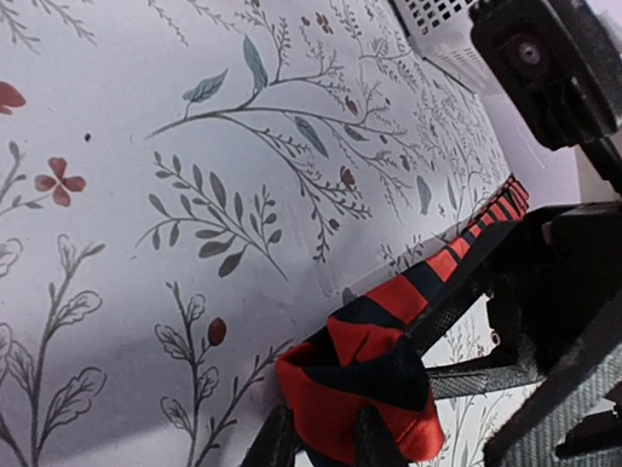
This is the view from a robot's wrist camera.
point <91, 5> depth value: 10 cm
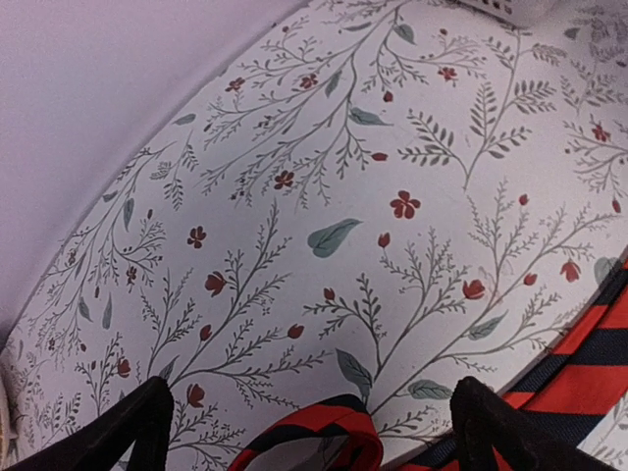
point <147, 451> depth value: 8 cm
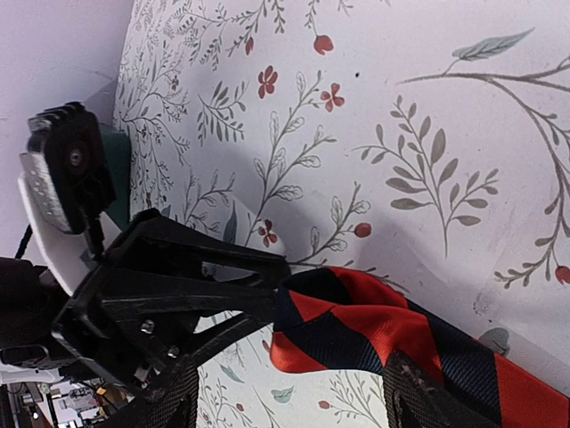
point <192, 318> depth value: 15 cm
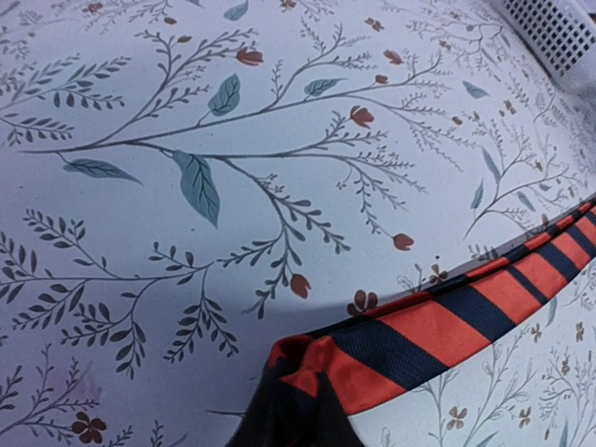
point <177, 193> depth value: 13 cm
